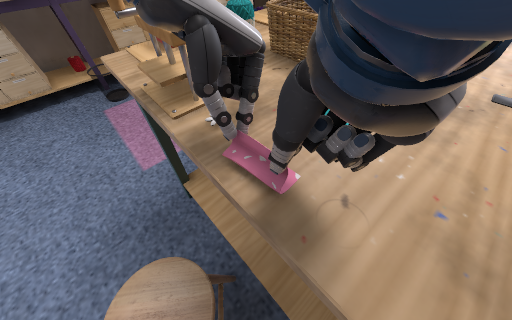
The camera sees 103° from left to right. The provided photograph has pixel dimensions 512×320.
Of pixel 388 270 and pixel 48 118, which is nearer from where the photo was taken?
pixel 388 270

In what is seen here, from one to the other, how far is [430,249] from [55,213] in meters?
1.761

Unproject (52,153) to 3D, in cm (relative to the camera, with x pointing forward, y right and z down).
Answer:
(158.5, -158.6, -5.1)

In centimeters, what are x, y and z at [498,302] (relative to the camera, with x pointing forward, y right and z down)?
(21.3, 25.4, 14.9)

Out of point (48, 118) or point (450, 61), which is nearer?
point (450, 61)

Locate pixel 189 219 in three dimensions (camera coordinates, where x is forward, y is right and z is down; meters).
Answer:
(1.191, -0.390, 0.349)

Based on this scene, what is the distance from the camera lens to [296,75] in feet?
0.534

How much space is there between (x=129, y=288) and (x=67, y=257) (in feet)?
2.669

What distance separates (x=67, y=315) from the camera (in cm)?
90.7

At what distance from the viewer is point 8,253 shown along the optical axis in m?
1.092

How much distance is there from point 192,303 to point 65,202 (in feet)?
4.194

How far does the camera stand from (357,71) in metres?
0.073

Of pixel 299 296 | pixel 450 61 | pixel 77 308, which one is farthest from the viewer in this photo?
pixel 77 308

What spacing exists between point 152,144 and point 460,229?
1753 millimetres

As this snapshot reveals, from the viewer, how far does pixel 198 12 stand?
0.221 meters

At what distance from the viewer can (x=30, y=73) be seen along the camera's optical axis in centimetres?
177.9

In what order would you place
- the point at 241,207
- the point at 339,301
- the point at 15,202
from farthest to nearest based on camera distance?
the point at 15,202
the point at 241,207
the point at 339,301

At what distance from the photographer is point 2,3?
1.481m

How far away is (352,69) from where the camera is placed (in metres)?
0.073

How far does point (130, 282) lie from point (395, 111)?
0.755 metres

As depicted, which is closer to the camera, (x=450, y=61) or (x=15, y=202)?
(x=450, y=61)

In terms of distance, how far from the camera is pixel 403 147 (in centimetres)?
36.2

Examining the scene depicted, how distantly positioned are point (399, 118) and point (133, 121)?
83.13 inches
